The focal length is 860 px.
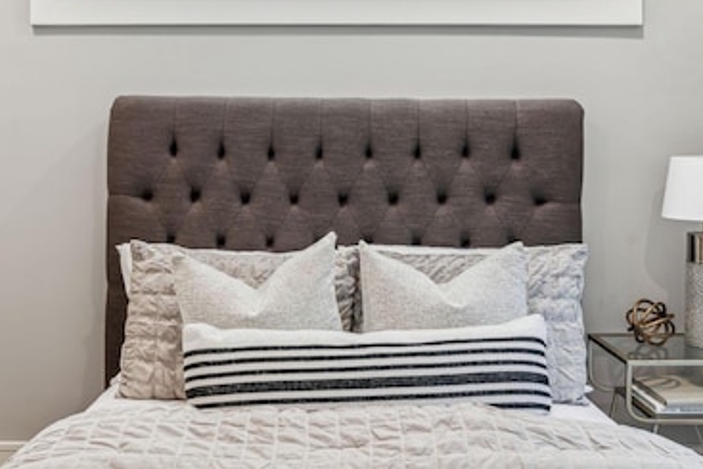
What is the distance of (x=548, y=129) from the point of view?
107 inches

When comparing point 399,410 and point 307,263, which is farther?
point 307,263

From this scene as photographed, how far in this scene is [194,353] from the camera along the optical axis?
221cm

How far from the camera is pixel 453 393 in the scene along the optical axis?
2160 mm

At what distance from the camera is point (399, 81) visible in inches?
112

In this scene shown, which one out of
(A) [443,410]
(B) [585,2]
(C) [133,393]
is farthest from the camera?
(B) [585,2]

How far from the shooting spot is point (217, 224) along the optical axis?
8.97 feet

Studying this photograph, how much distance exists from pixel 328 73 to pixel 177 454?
1.51 metres

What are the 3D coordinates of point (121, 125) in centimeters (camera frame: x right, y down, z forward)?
(-74, -35, 275)

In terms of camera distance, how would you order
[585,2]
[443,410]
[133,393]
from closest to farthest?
[443,410] < [133,393] < [585,2]

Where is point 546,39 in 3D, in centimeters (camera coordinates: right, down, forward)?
(66, -66, 284)

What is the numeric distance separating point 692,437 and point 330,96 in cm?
169

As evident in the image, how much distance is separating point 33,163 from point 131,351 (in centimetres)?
86

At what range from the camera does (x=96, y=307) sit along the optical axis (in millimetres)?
2932

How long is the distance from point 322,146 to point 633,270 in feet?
3.71

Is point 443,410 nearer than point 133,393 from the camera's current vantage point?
Yes

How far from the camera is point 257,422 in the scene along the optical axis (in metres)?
1.87

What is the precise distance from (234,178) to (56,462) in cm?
122

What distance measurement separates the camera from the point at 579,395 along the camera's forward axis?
244 cm

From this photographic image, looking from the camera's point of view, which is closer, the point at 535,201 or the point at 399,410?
the point at 399,410

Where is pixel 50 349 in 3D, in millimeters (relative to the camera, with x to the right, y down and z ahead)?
(-1013, 384, 2941)

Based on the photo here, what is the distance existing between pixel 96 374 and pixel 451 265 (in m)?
1.28

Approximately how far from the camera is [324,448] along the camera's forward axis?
1.75 metres
